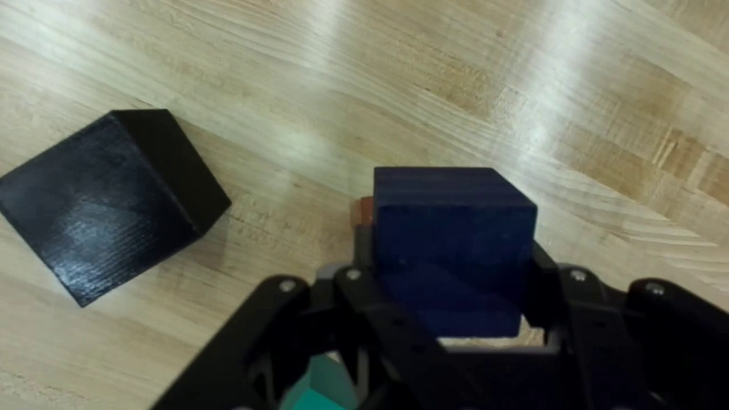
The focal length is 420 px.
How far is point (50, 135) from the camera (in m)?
0.236
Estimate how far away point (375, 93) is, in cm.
24.9
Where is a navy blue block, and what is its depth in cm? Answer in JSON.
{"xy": [452, 233], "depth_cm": 13.2}
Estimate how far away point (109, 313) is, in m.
0.260
